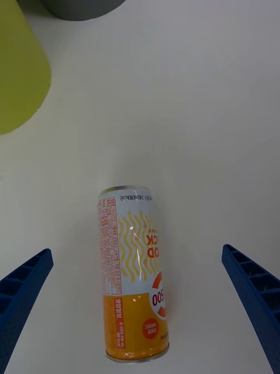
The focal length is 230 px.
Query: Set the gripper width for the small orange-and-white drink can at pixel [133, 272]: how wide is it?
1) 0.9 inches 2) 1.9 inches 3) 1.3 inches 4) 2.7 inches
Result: 2
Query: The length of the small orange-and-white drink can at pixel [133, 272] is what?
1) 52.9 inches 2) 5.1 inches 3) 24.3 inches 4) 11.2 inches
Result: 2
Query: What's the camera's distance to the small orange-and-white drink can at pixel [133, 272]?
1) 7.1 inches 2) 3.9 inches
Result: 1
